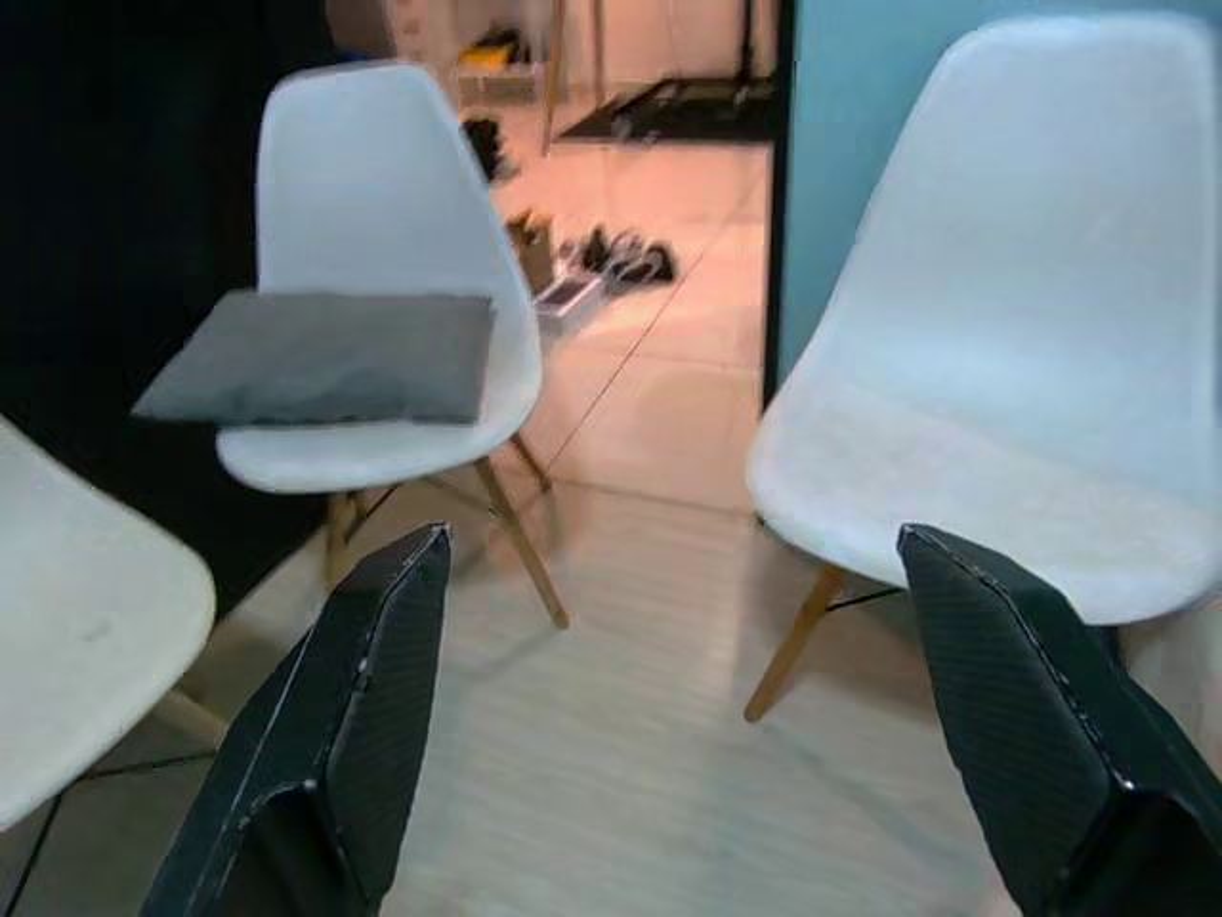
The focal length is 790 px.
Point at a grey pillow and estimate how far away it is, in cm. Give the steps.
Position in the image: (273, 358)
Edges: (175, 357), (485, 363)
Apparent size = √((485 − 175)² + (363 − 357)²) = 310 px
Real size ≈ 37.0 cm
Depth = focal length × real size / apparent size = 790 × 37.0 / 310 = 94.3 cm
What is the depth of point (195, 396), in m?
0.910
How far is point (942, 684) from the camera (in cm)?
9.8
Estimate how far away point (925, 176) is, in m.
0.858
